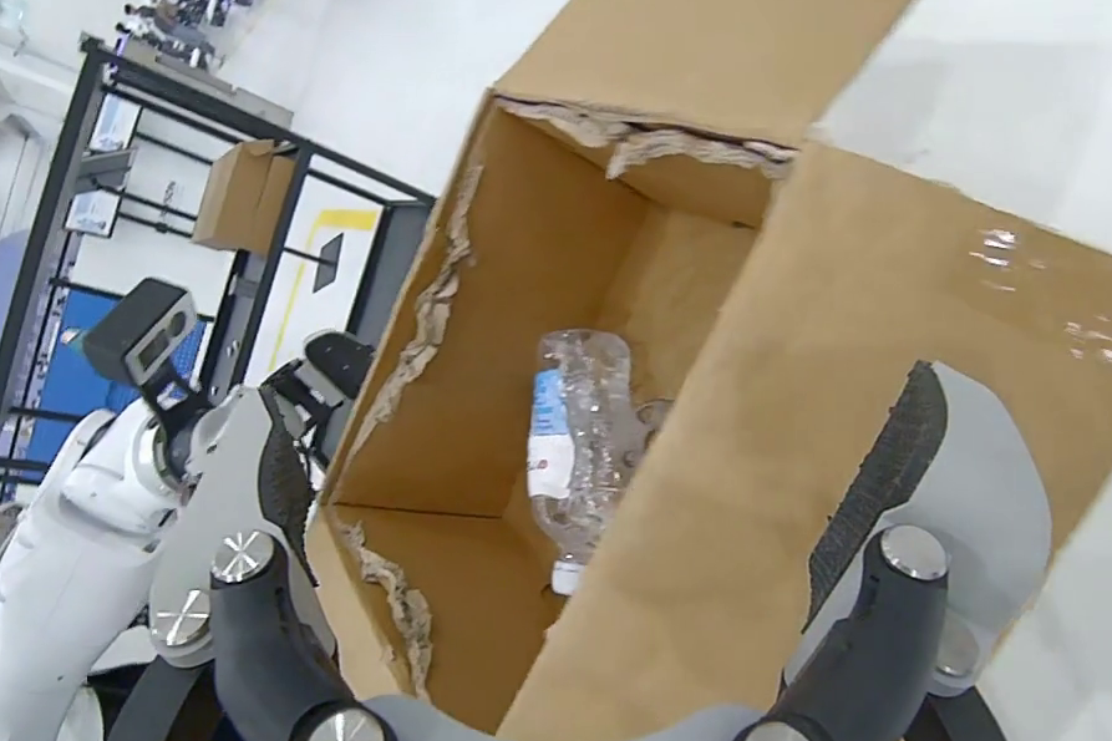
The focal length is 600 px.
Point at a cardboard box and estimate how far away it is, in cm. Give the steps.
Position in the image: (247, 186)
Endpoints: (229, 250), (259, 140)
Size in pixels = √((259 − 229)² + (250 − 140)²) = 114 px
True size ≈ 22.7 cm
Distance = focal length × true size / size in pixels = 600 × 22.7 / 114 = 119.5 cm
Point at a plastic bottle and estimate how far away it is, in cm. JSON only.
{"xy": [590, 437], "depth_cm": 40.0}
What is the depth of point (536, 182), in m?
0.398
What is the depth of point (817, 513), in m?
0.189
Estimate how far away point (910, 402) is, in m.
0.096
